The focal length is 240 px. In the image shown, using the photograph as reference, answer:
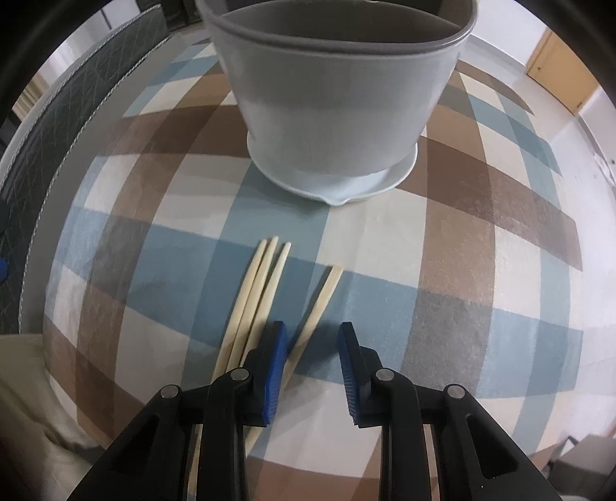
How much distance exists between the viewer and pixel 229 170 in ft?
0.504

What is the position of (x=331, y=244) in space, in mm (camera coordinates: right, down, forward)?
(10, -14, 140)

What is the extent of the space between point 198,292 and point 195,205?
6.1 cm

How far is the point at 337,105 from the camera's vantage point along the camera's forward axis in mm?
65

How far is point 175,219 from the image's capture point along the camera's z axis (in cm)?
14.5

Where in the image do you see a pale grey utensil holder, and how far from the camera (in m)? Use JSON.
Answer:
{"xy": [330, 115], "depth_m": 0.070}

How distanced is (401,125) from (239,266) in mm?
114

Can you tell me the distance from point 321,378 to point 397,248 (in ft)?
0.291

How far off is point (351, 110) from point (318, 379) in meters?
0.129

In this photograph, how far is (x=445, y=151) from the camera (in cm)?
15.9

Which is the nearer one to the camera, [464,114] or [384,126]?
[384,126]

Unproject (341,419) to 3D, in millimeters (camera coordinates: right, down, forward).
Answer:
(16, 88, 117)

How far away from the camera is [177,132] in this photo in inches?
6.55

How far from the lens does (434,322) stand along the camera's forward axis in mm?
129

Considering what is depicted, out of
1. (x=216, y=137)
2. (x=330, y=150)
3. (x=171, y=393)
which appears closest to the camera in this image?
(x=171, y=393)

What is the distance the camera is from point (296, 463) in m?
0.110

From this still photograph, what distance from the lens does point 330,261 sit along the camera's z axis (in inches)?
5.42

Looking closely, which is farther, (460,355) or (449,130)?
(449,130)
